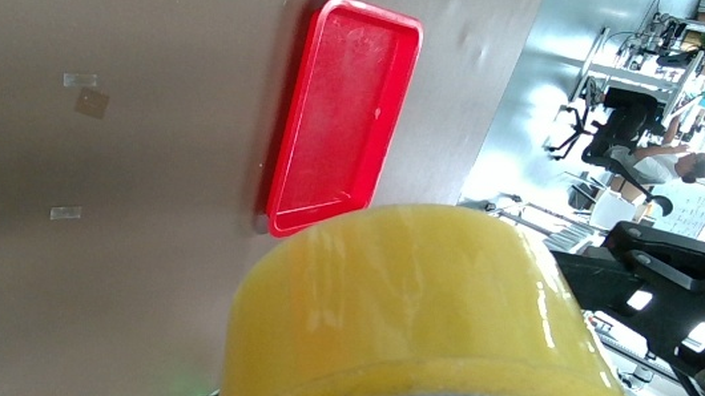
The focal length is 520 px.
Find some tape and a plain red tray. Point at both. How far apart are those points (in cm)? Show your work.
Tape: pixel (418, 335), depth ≈ 10.2 cm
Plain red tray: pixel (362, 47), depth ≈ 74.1 cm
Difference across the image ≈ 29.9 cm
Depth difference = 74.1 - 10.2 = 63.9 cm
Total distance = √(difference across the image² + depth difference²) = √(29.9² + 63.9²) = 70.5 cm
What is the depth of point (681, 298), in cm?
31.3
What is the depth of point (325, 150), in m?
0.79
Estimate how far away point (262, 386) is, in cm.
11.1
